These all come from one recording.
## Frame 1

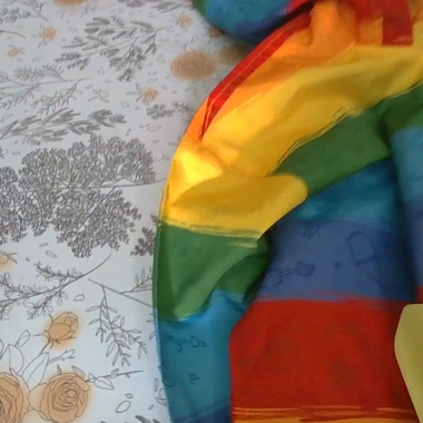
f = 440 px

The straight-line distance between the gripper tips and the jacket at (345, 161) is 8.7 in.
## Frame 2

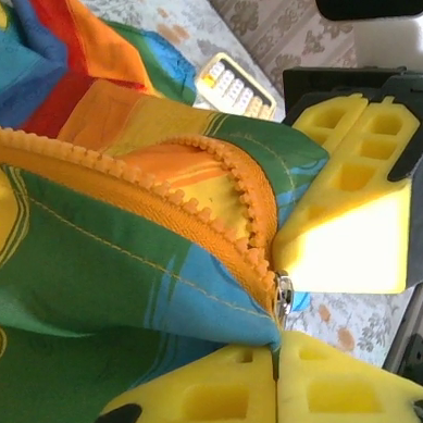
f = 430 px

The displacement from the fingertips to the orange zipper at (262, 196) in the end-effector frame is 0.1 in left, 1.1 in up and 0.9 in forward.
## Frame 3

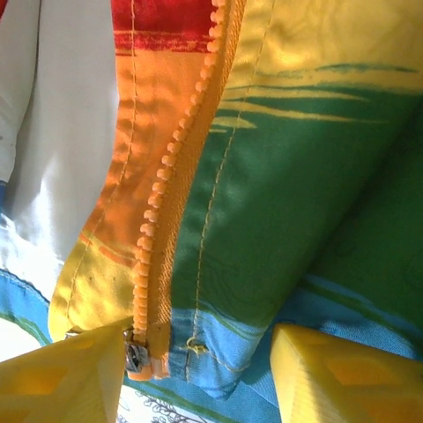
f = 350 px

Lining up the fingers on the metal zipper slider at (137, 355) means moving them 0.7 in left and 0.1 in down.
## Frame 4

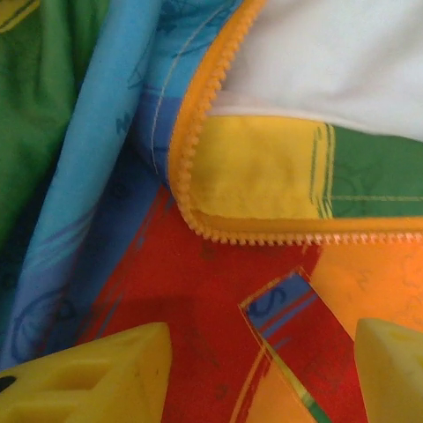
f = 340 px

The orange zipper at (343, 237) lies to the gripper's right.
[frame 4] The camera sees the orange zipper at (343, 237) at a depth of 4.7 in.
